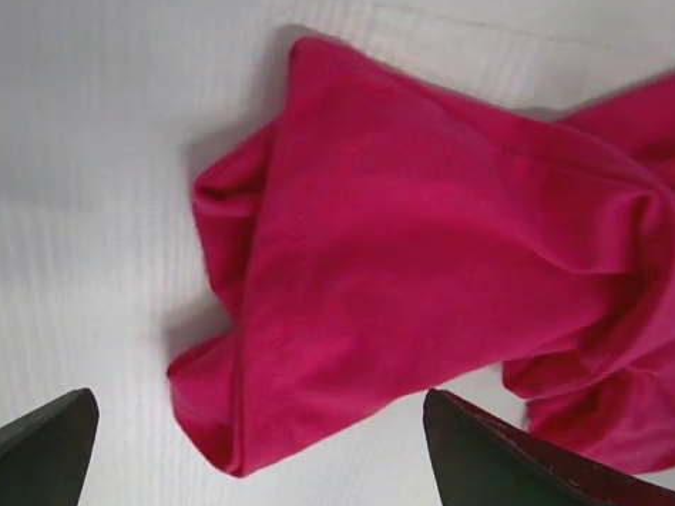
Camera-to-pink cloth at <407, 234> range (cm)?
19.1

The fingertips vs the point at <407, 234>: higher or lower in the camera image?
lower

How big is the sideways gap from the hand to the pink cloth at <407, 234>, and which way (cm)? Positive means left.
-5.3

